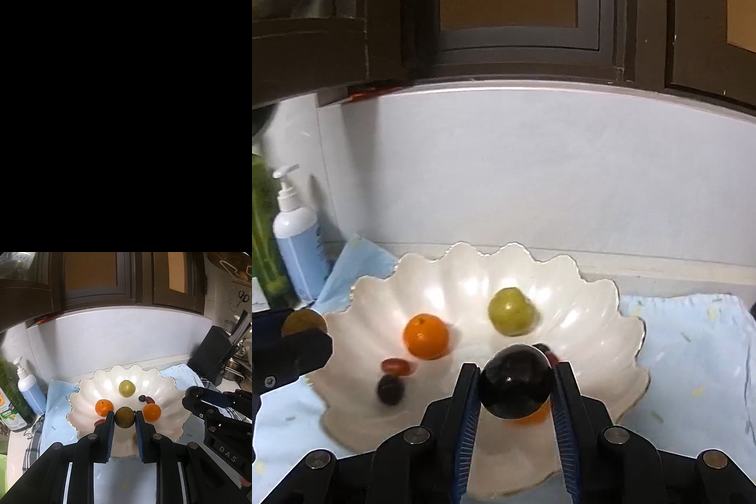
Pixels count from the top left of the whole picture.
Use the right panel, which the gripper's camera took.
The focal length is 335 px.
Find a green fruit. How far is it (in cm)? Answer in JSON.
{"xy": [510, 311], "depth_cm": 32.6}
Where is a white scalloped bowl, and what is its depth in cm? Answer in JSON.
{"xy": [598, 300], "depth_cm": 32.1}
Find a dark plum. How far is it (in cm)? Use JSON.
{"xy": [516, 384], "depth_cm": 10.8}
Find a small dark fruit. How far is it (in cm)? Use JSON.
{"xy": [390, 389], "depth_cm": 26.2}
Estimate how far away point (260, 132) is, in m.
0.326
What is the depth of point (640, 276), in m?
0.387
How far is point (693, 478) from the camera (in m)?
0.063
